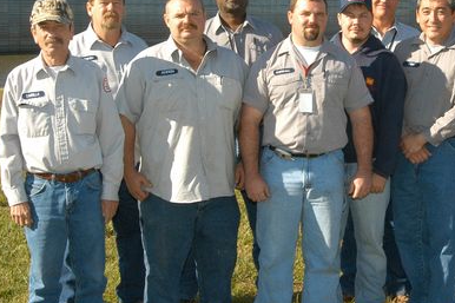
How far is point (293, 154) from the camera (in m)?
4.64
